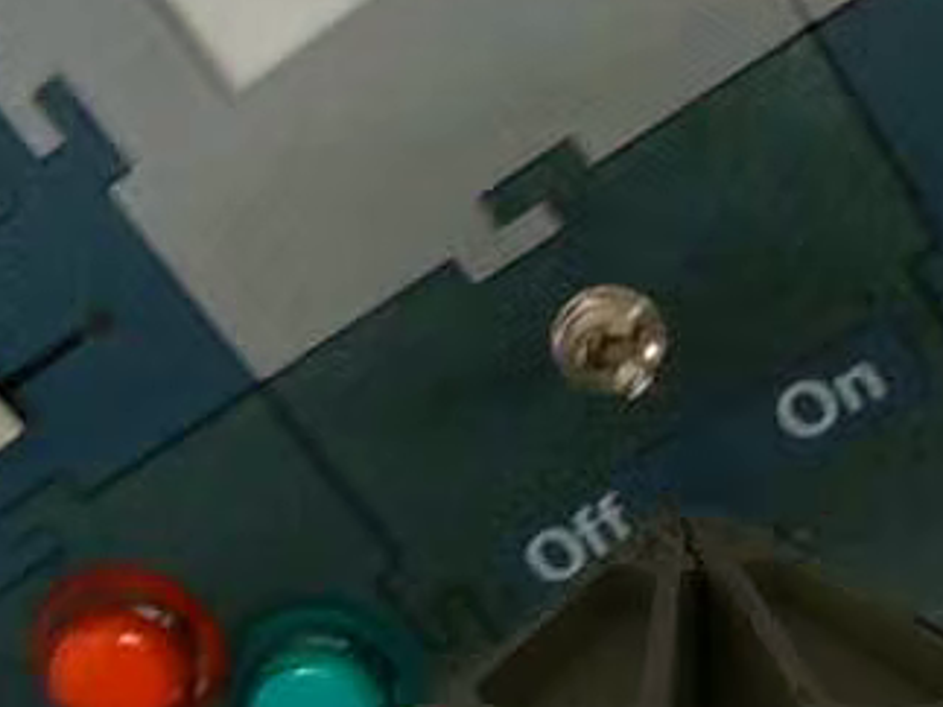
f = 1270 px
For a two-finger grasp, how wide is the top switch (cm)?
It's about 1.8 centimeters across.

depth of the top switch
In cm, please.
Estimated at 19.6 centimeters.

